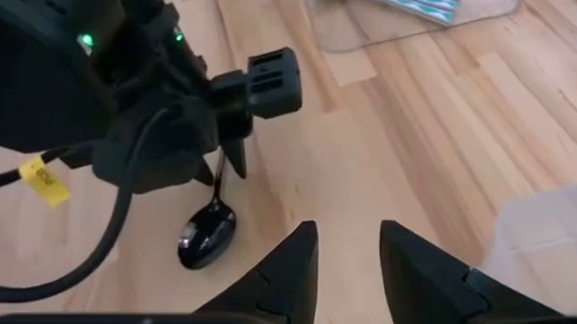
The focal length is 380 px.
Prompt: What's the z-distance of the point at x=220, y=14 from the camera? A rough figure will do.
Response: About 48 centimeters

Prompt: Could you estimate how far the point at x=290, y=208 is from the camera? A rough figure will do.
Response: About 32 centimeters

Prompt: Is the point at x=467, y=149 farther from the camera than the point at x=201, y=145, or is it the other way around?
Response: The point at x=467, y=149

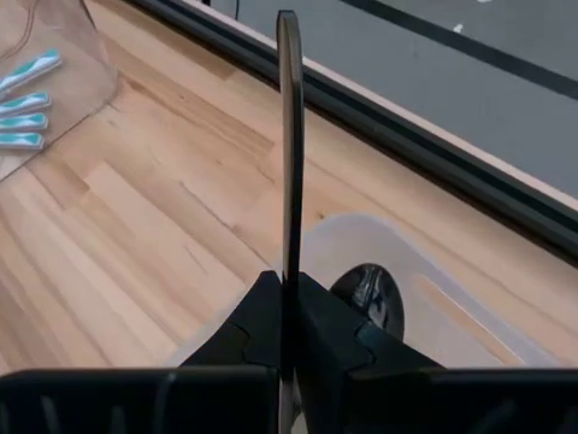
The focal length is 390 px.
Prompt: What's the z-distance of the point at x=77, y=89 from the camera? A rough figure will do.
Response: About 34 centimeters

Prompt: Could you estimate how far the point at x=547, y=210 is from the camera? A rough figure will do.
Response: About 23 centimeters

Prompt: Is the point at x=475, y=21 farther from the camera than the point at x=64, y=24, or is it the other way around?
Response: The point at x=475, y=21

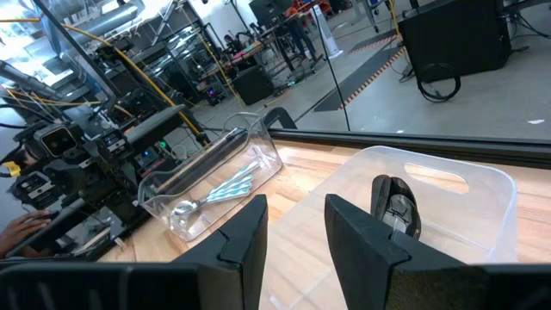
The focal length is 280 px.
Prompt: What's the z-distance of the point at x=502, y=27 from the camera? A rough figure will do.
Response: About 187 centimeters

Prompt: Could you estimate how far the point at x=450, y=30 is from the camera? A rough figure will do.
Response: About 195 centimeters

Prompt: Is the point at x=479, y=58 farther from the camera than the point at x=286, y=26, or is it the other way around?
Response: The point at x=286, y=26

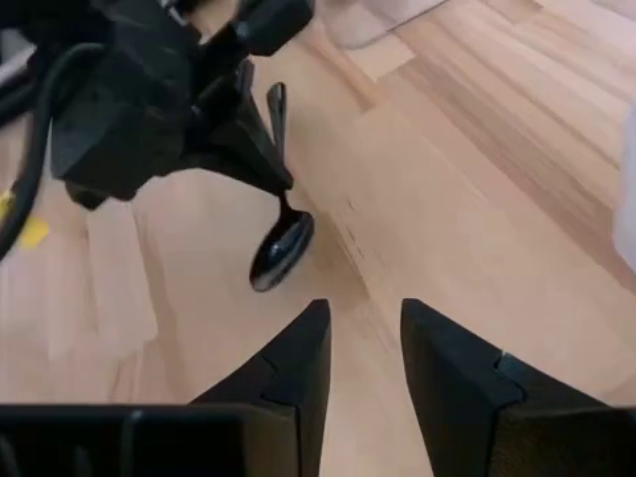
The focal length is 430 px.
Prompt: What's the z-distance of the point at x=142, y=292 from the camera? A rough figure will do.
Response: About 33 centimeters

Prompt: Could you estimate how far the point at x=444, y=248 is from the camera? A rough figure will do.
Response: About 26 centimeters

Prompt: Is the point at x=277, y=23 farther from the camera than the point at x=411, y=290, or is it the other way around?
Response: The point at x=411, y=290

